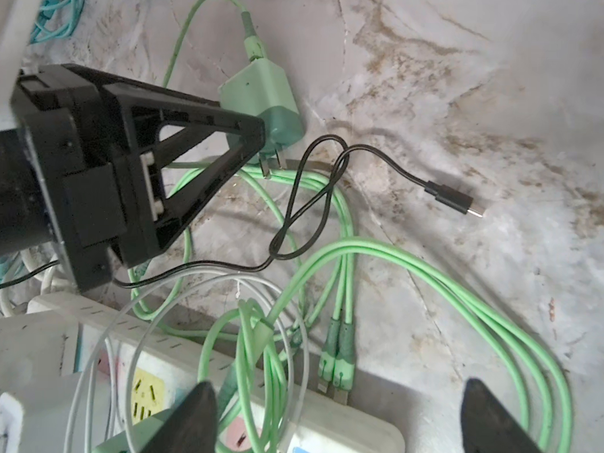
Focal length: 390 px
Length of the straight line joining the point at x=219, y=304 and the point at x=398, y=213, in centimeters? About 13.6 centimeters, straight-line.
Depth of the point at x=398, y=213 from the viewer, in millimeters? That's 202 millimeters.
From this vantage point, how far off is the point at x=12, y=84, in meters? About 0.139 meters from the camera.
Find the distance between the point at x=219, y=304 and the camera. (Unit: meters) 0.269 meters, roughly.
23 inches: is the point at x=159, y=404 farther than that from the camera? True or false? False
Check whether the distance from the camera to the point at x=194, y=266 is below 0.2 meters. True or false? False
